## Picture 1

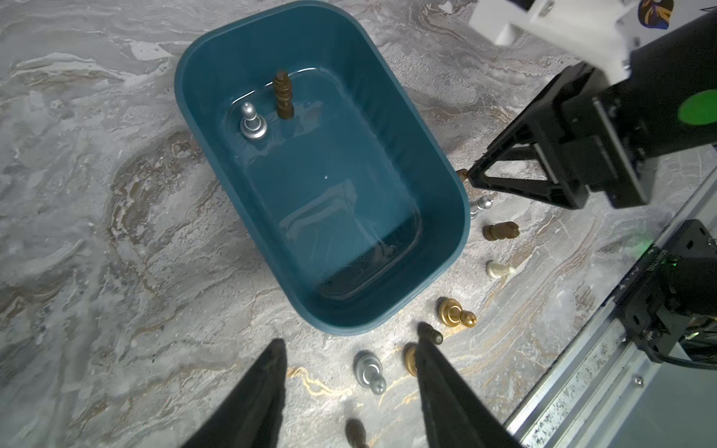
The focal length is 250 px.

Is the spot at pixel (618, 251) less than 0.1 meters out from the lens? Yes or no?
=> No
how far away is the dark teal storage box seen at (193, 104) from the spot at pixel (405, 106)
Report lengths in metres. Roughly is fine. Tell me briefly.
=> ~0.17 meters
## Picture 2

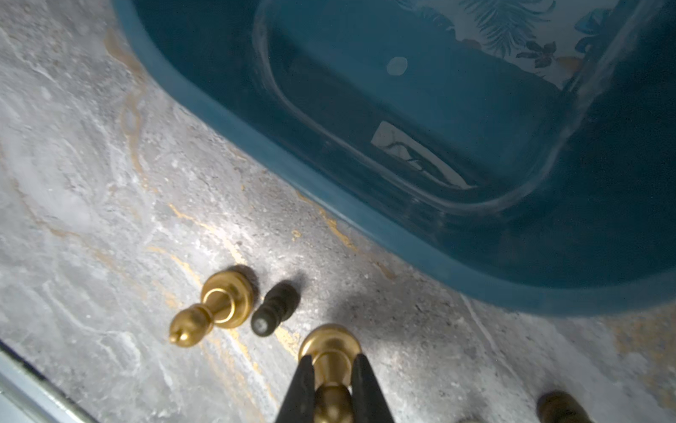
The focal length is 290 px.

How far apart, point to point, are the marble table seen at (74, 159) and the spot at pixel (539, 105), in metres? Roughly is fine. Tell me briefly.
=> Straight line: 0.22 meters.
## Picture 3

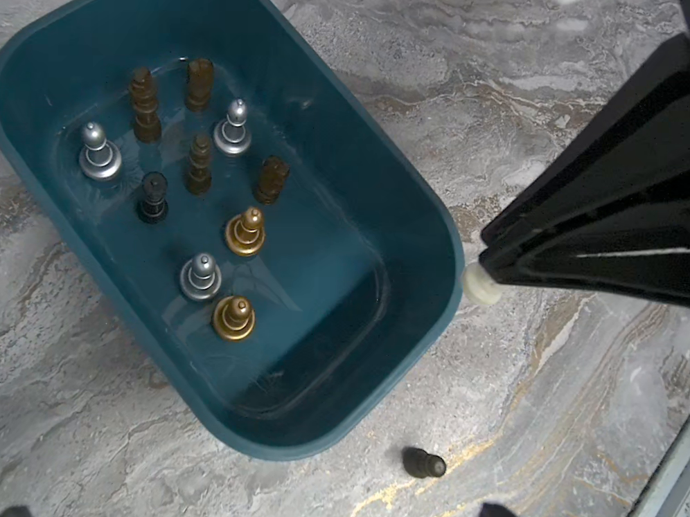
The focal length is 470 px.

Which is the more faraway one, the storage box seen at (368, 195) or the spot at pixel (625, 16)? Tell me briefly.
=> The spot at pixel (625, 16) is more distant.
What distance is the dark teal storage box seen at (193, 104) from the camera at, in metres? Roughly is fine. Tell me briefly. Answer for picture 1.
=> That's 0.19 meters.
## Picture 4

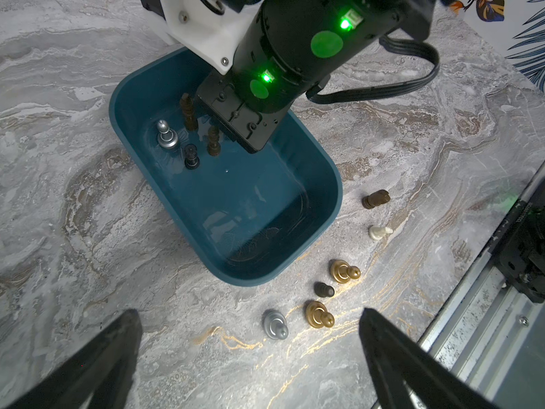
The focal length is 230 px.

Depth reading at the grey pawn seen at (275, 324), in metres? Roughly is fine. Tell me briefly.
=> 0.24 meters.
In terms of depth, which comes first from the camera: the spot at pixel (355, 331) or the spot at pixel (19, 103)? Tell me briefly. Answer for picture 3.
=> The spot at pixel (19, 103) is nearer the lens.
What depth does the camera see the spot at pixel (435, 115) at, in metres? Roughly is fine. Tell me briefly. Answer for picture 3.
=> Approximately 0.36 meters.
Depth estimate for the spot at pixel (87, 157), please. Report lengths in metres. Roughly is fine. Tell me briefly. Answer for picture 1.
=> Estimated at 0.22 meters.
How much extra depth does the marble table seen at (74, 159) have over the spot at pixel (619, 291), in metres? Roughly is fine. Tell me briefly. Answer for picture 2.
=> 0.09 meters behind.
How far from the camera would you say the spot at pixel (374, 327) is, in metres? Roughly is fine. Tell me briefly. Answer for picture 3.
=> The depth is 0.29 meters.
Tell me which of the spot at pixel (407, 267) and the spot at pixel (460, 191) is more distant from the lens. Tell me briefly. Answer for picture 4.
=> The spot at pixel (460, 191) is deeper.
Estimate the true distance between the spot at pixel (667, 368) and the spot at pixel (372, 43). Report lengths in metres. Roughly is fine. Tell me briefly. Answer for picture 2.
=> I'd say 0.18 meters.
